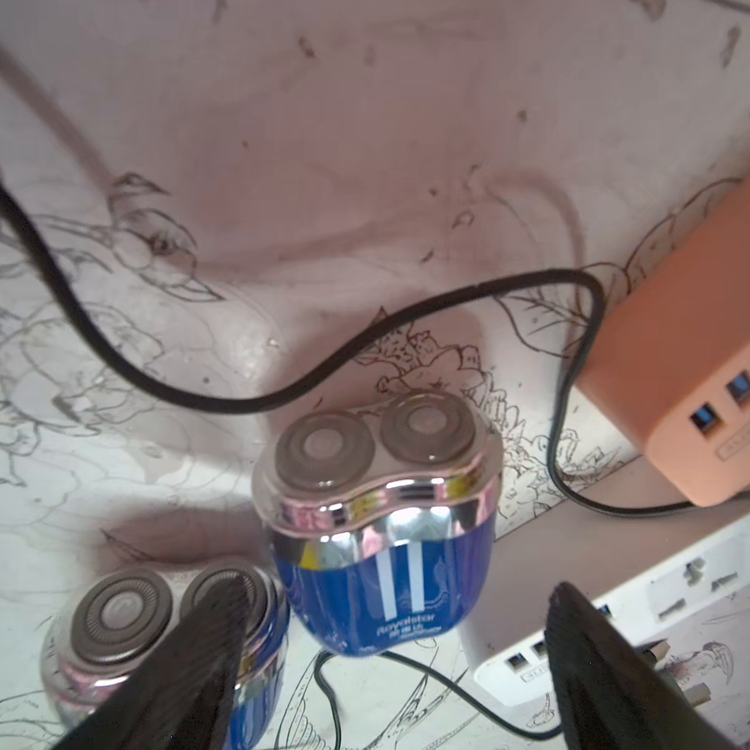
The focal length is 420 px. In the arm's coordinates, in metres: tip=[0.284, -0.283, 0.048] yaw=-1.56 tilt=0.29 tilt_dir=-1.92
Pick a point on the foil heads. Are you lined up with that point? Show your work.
Foil heads: at (325, 455)
Spot straight below the gripper: (394, 586)
Offset right in the image: about -0.012 m
Offset up in the image: about 0.031 m
Image right, in the arm's axes = (cos(yaw), sin(yaw)) = (cos(-1.56), sin(-1.56)) = (0.011, -1.000)
Image up, in the arm's axes = (-sin(yaw), cos(yaw)) = (1.000, 0.011)
Move = offset right * image right + offset up * image up = -0.012 * (0.011, -1.000) + 0.031 * (1.000, 0.011) = (0.031, 0.012) m
Goal = tip + move = (0.284, -0.283) + (0.031, 0.012) = (0.315, -0.271) m
Length of the move = sqrt(0.031^2 + 0.012^2) = 0.033 m
Lined up (within 0.02 m)? 0.033 >= 0.02, so no
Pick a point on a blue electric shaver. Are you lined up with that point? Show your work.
Blue electric shaver: at (377, 552)
Spot straight below the gripper: (394, 586)
Offset right in the image: about -0.004 m
Offset up in the image: about 0.013 m
Image right, in the arm's axes = (cos(yaw), sin(yaw)) = (cos(-1.56), sin(-1.56)) = (0.011, -1.000)
Image up, in the arm's axes = (-sin(yaw), cos(yaw)) = (1.000, 0.011)
Move = offset right * image right + offset up * image up = -0.004 * (0.011, -1.000) + 0.013 * (1.000, 0.011) = (0.013, 0.004) m
Goal = tip + move = (0.284, -0.283) + (0.013, 0.004) = (0.297, -0.279) m
Length of the move = sqrt(0.013^2 + 0.004^2) = 0.014 m
Lined up (within 0.02 m)? 0.014 < 0.02, so yes
